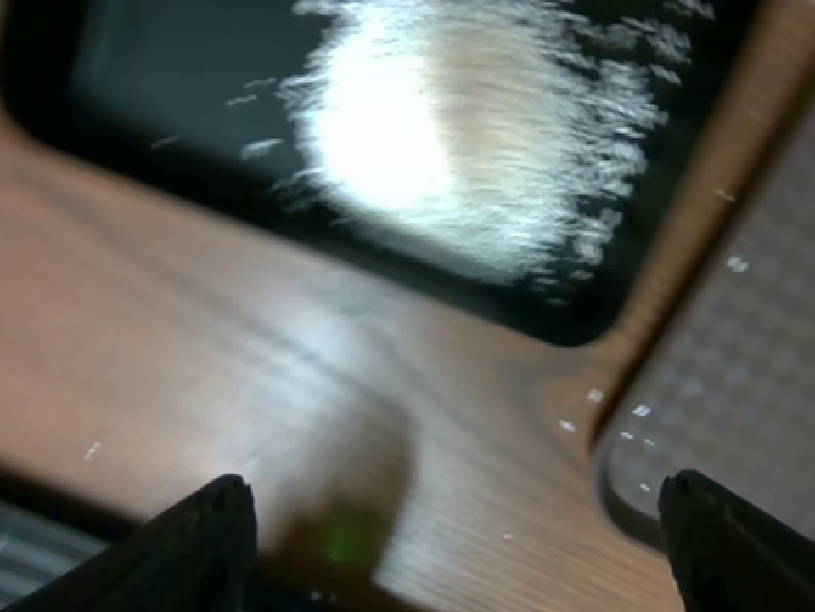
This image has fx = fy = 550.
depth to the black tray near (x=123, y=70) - 0.242 m
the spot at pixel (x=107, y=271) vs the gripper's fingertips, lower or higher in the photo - higher
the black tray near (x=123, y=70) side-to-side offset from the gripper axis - left: 0.146 m
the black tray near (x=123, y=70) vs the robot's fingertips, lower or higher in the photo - higher
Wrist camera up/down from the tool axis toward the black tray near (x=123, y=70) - up
